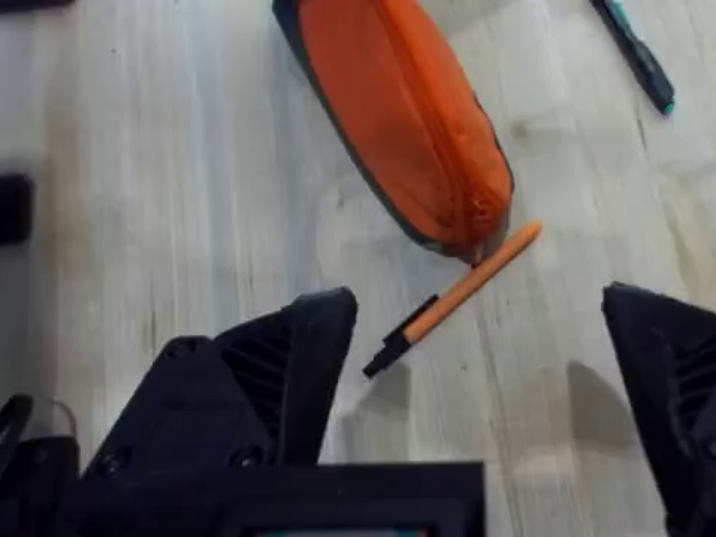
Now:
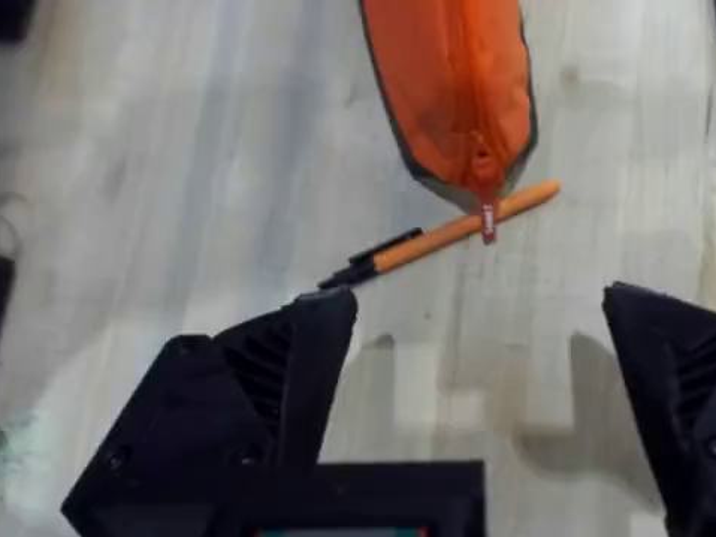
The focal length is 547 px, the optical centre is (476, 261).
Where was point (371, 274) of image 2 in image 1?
[405, 347]
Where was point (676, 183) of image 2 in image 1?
[634, 192]
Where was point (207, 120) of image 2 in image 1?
[217, 254]
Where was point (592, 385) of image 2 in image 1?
[622, 381]
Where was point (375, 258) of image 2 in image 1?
[405, 332]
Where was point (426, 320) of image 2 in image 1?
[465, 371]
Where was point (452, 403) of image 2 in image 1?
[510, 435]
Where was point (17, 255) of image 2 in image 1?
[73, 427]
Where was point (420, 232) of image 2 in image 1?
[437, 298]
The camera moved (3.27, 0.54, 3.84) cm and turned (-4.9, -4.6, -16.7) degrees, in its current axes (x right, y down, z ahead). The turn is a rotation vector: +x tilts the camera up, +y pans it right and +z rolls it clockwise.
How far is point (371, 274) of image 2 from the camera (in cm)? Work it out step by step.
Same point in image 1: (405, 347)
Lens distortion: small
Corrected for the turn = (405, 347) rotated by (4.9, 4.6, 16.7) degrees = (435, 282)
Shift in x = 435 - 371 = 64 px
Pixels from centre = 435 - 476 = -41 px
Depth = (focal length · move right - pixels from centre · move ahead) / shift = (547 · 3.27 - (-41) · 3.84) / 64 = (1788.69 - (-157.44)) / 64 = 1946.13 / 64 = 30.4 cm
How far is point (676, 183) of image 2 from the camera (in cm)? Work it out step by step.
Same point in image 1: (634, 192)
Lens distortion: small
Corrected for the turn = (634, 192) rotated by (4.9, 4.6, 16.7) degrees = (705, 199)
Shift in x = 705 - 676 = 29 px
Pixels from centre = 705 - 476 = 229 px
Depth = (focal length · move right - pixels from centre · move ahead) / shift = (547 · 3.27 - 229 · 3.84) / 29 = (1788.69 - 879.36) / 29 = 909.33 / 29 = 31.4 cm
